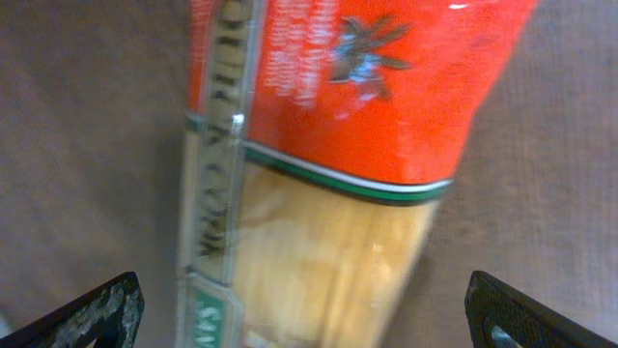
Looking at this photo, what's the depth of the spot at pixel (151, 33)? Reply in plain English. Roughly 11.3 cm from the viewpoint.
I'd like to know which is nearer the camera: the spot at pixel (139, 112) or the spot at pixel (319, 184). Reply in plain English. Should be the spot at pixel (319, 184).
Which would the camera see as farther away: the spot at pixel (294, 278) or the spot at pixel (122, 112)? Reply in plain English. Farther: the spot at pixel (122, 112)
